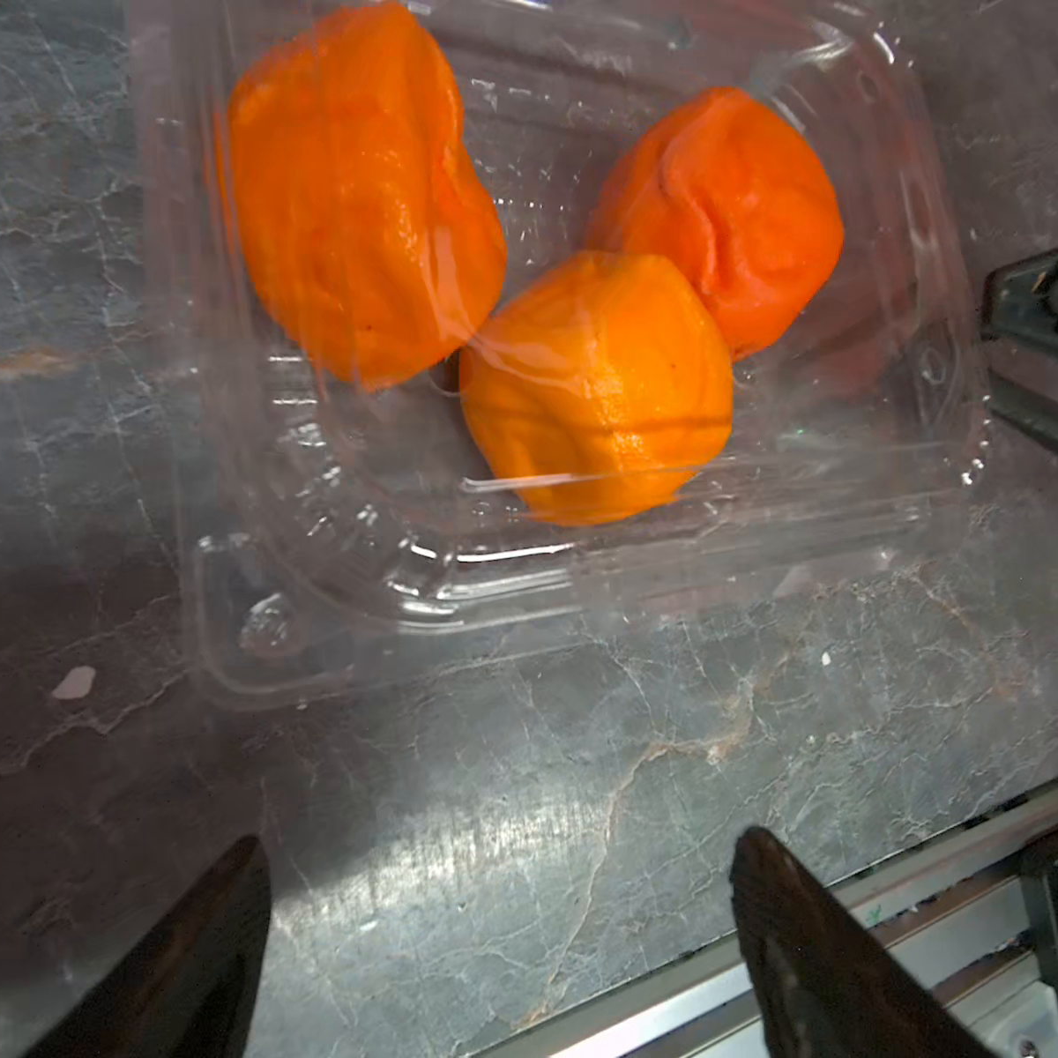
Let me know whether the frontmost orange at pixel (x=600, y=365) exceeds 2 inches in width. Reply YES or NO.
YES.
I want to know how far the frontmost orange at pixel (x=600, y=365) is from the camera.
5.6 inches.
